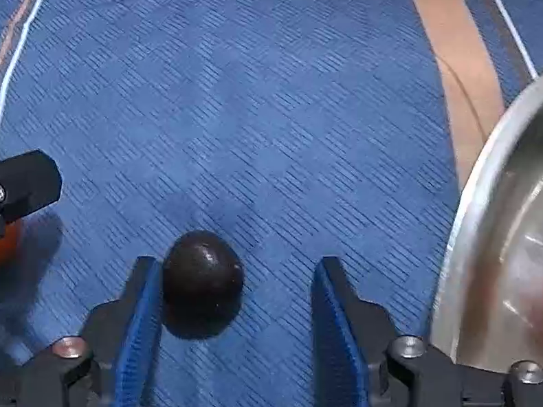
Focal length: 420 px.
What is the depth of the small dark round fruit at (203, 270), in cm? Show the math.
Physical span ≈ 2.6 cm
Opposite edges: (203, 231), (203, 314)
Apparent span = 314 - 231 = 83 px
Distance from the camera = focal length × physical span / apparent span = 420 × 2.6 / 83 = 13.2 cm
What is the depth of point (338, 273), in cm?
11.3
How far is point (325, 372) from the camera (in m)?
0.116
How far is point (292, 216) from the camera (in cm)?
13.9
